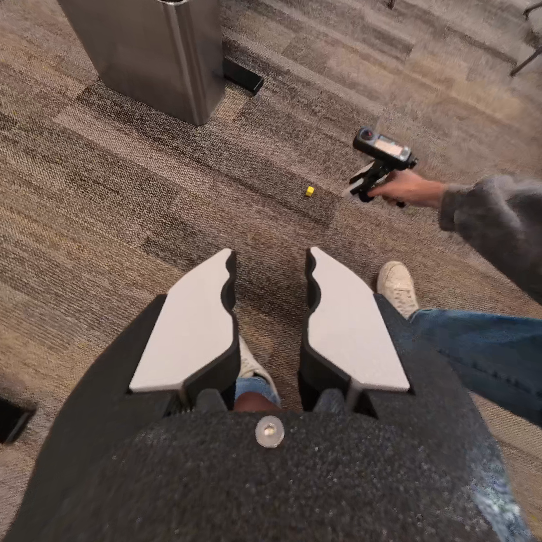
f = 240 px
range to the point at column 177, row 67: 669 mm
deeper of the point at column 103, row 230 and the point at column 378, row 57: the point at column 378, row 57
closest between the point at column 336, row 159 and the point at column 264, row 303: the point at column 264, row 303
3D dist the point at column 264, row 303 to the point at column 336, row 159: 611 mm
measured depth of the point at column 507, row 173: 959 mm
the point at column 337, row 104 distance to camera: 955 mm
